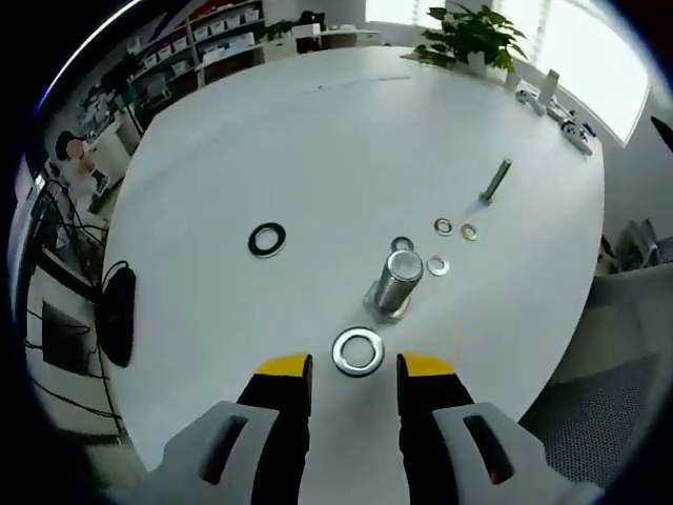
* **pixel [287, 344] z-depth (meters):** 0.15
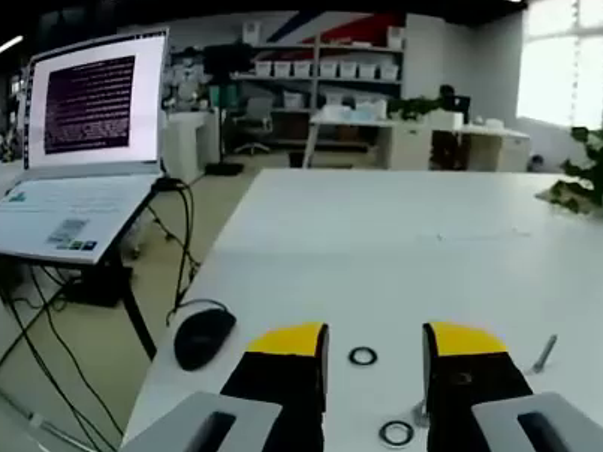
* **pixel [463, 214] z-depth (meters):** 0.78
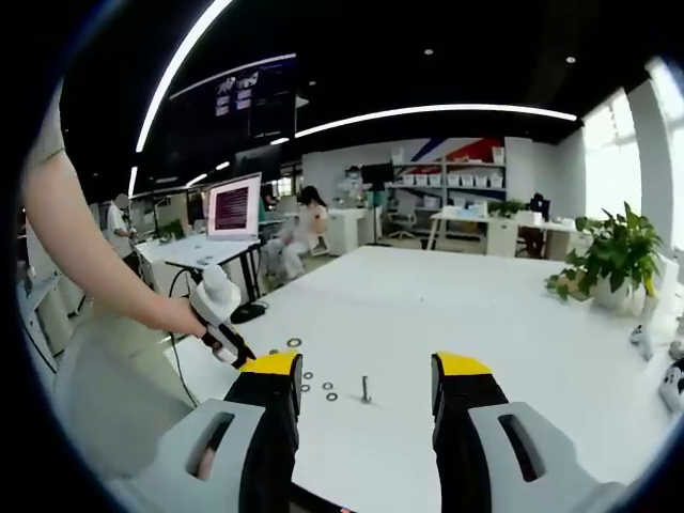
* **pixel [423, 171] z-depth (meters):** 5.26
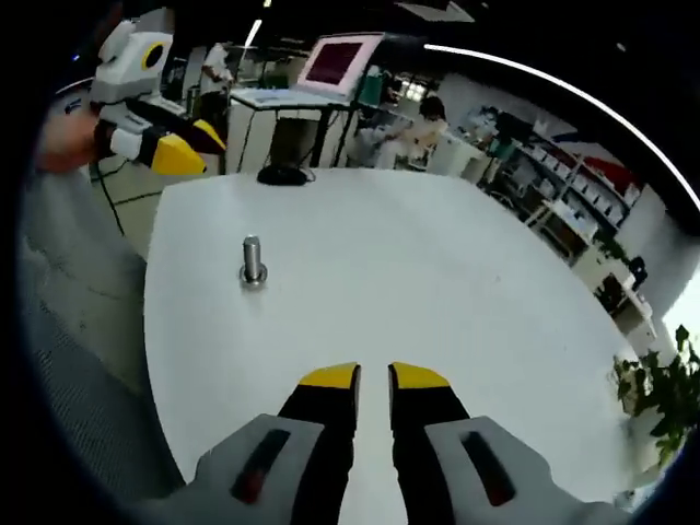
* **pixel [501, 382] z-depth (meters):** 0.25
